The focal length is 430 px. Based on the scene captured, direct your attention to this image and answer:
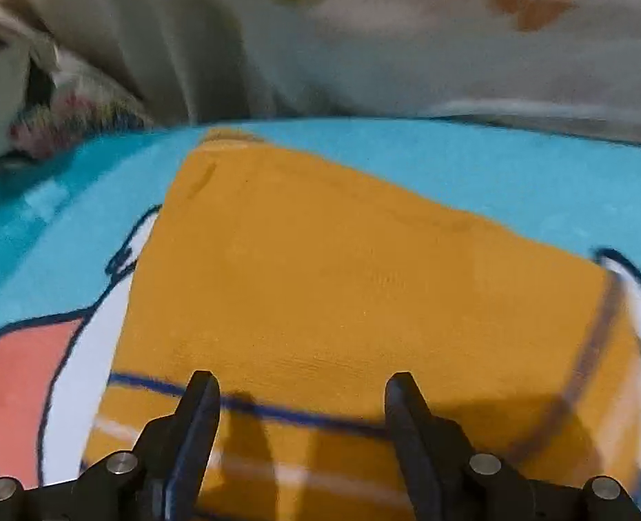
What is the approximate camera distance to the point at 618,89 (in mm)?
173

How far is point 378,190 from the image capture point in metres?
0.186

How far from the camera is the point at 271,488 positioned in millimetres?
118

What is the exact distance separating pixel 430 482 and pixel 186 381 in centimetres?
9.6

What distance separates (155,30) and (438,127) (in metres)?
0.222

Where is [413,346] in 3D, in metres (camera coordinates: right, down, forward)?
(0.031, 0.028, 0.136)

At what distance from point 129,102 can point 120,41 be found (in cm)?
6.5

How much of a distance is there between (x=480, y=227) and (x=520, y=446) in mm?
87

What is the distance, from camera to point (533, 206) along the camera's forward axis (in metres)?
0.202

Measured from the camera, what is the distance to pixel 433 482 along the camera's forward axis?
0.238 feet

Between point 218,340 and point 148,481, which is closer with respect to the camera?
point 148,481

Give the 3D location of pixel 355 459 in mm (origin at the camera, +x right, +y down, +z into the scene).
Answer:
(11, 60, 118)

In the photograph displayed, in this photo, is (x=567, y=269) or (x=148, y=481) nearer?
(x=148, y=481)

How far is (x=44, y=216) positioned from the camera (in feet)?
1.011

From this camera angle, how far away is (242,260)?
17.1 centimetres

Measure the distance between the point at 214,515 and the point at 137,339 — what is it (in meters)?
0.076

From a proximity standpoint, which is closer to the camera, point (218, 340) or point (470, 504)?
point (470, 504)

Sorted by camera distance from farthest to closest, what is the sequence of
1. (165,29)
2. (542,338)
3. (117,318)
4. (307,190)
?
1. (165,29)
2. (117,318)
3. (307,190)
4. (542,338)

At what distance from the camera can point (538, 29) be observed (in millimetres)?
162

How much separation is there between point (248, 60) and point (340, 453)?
0.260 m

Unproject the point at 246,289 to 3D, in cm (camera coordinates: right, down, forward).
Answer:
(-2.8, 1.1, 16.1)

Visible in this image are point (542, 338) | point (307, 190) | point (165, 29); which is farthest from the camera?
point (165, 29)

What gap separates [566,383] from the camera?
0.404 ft
